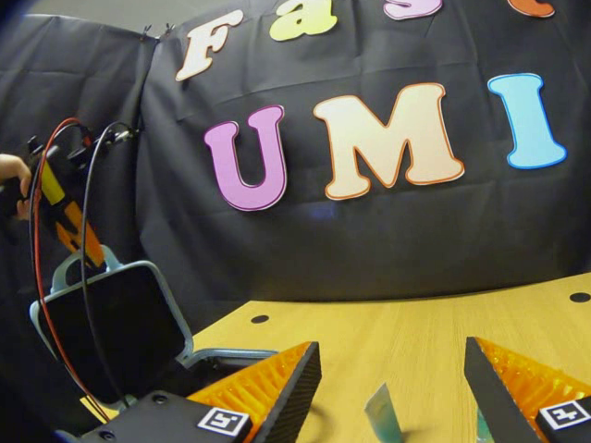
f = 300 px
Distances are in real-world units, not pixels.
| Euclidean the spot at column 324, row 104–the spot at column 475, row 260 | 66.1 centimetres |
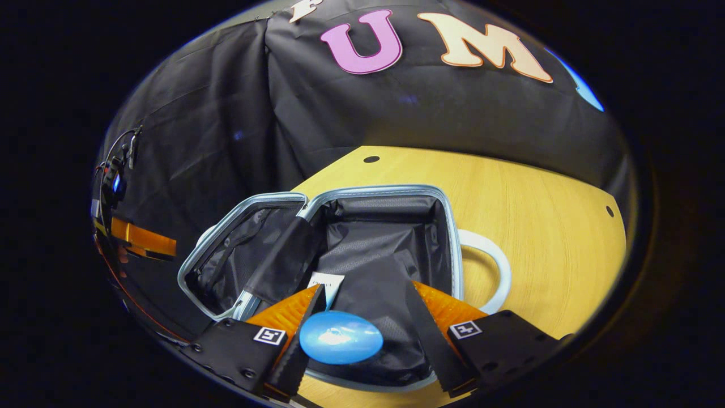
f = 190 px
| Euclidean the open suitcase seen at column 396, row 195–the blue bottle seen at column 341, row 337 | 25.6 centimetres |
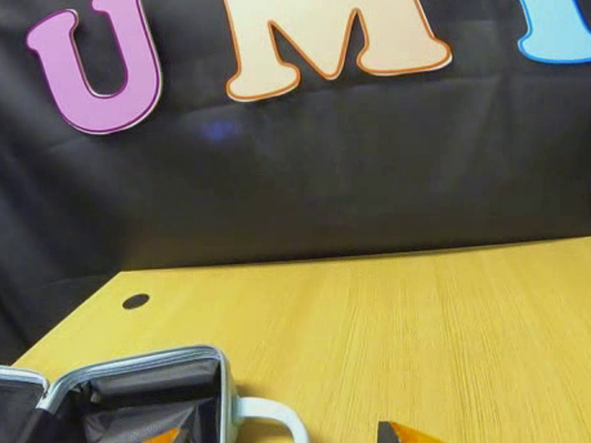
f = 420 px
| Euclidean the spot at column 343, row 389–the table seen at column 482, row 363 | 17.3 centimetres |
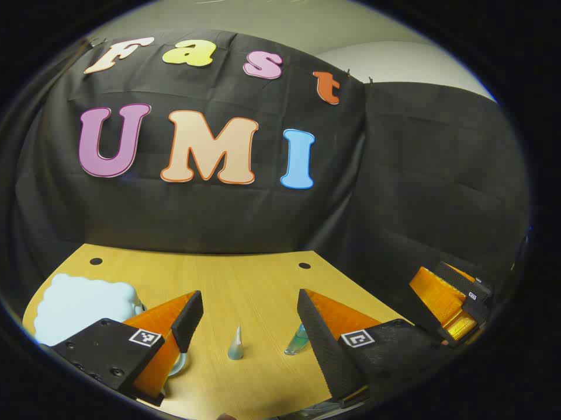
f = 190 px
| Euclidean the blue-green bottle seen at column 298, row 341–the light wooden worktop seen at column 253, row 280 | 34.0 centimetres |
